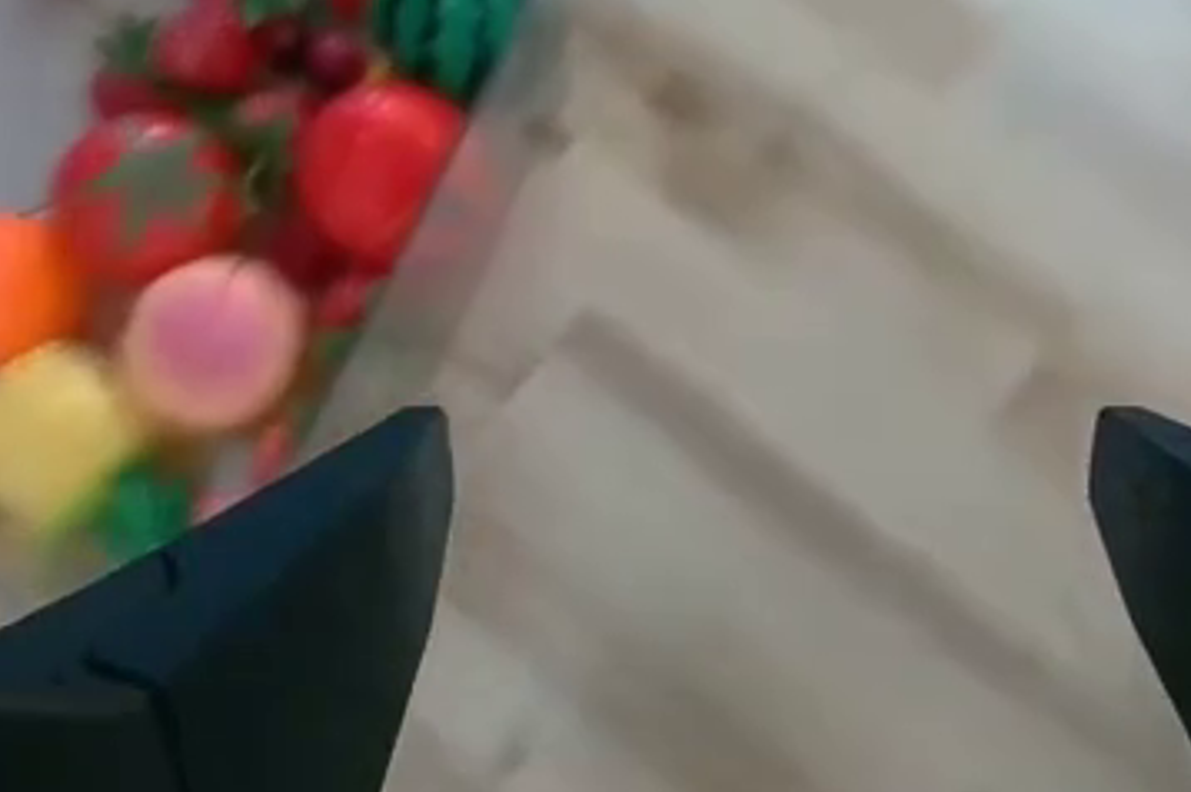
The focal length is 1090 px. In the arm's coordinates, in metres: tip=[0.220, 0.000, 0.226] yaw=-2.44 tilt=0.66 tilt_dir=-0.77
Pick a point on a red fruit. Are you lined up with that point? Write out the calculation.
Red fruit: at (148, 178)
Going straight down, the gripper lands at: (793, 557)
Error right in the picture ≈ -0.197 m
Error up in the picture ≈ 0.111 m
Picture right, in the arm's axes = (cos(yaw), sin(yaw)) = (cos(-2.44), sin(-2.44)) = (-0.764, -0.645)
Picture up, in the arm's axes = (-sin(yaw), cos(yaw)) = (0.645, -0.764)
Move = error right × picture right + error up × picture up = -0.197 × (-0.764, -0.645) + 0.111 × (0.645, -0.764) = (0.222, 0.042) m
Target = tip + move = (0.220, 0.000) + (0.222, 0.042) = (0.442, 0.042) m
Distance to move = √(0.222² + 0.042²) = 0.226 m
Lined up (within 0.02 m)? 0.226 ≥ 0.02, so no
